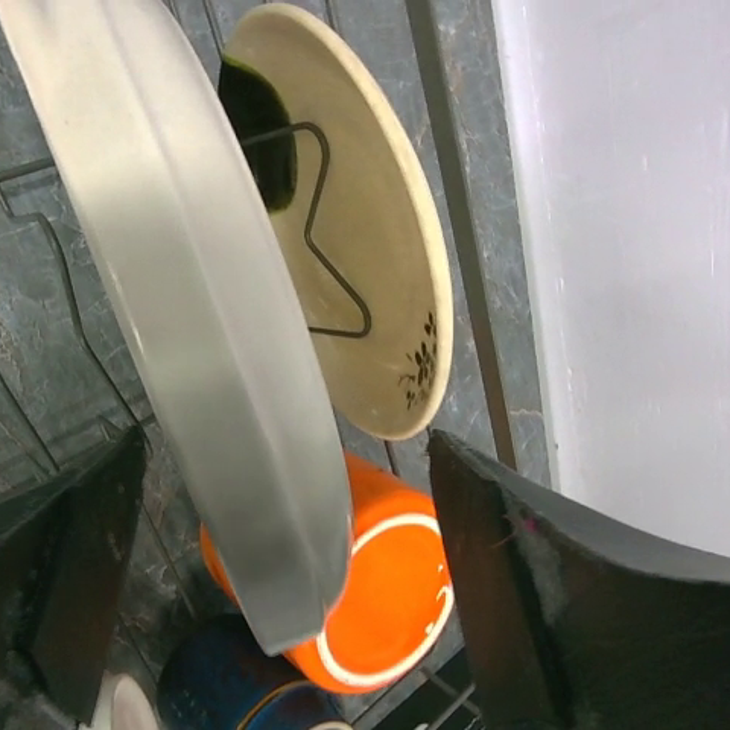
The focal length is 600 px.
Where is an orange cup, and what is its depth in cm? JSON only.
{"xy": [403, 593], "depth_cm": 22.9}
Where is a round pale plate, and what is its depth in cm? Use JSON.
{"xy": [206, 304], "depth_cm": 8.6}
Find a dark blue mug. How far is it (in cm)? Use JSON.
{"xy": [221, 685], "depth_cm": 24.6}
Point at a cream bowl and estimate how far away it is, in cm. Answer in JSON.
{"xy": [379, 259], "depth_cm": 18.5}
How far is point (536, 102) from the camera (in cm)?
38.2
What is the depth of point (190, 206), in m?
0.086
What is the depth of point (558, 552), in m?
0.080
